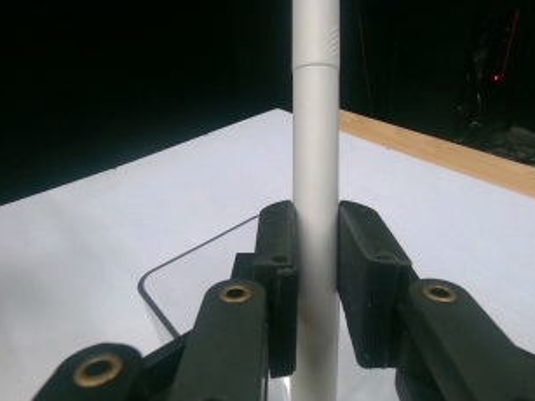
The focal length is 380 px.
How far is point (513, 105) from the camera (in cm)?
171.5
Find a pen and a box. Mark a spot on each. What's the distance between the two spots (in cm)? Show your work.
Pen: pixel (316, 175), depth ≈ 8.9 cm
Box: pixel (168, 279), depth ≈ 14.1 cm
Difference across the image ≈ 6.0 cm
Depth difference = 14.1 - 8.9 = 5.2 cm
Distance = √(difference across the image² + depth difference²) = √(6.0² + 5.2²) = 7.9 cm
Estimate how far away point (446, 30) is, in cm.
145.3
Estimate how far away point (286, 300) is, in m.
0.071
